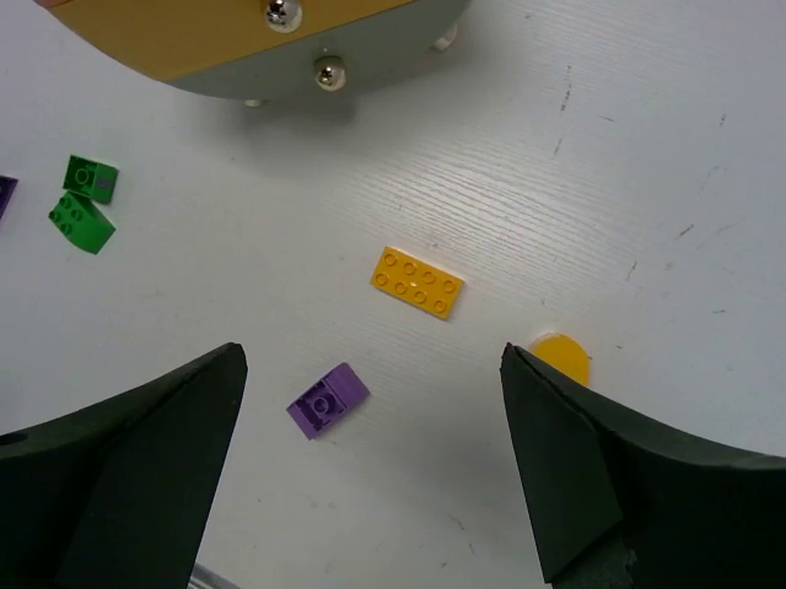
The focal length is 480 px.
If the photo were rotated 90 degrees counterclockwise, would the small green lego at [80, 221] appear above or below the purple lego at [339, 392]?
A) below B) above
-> A
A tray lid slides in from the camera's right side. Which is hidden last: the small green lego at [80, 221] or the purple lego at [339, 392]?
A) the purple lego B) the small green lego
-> B
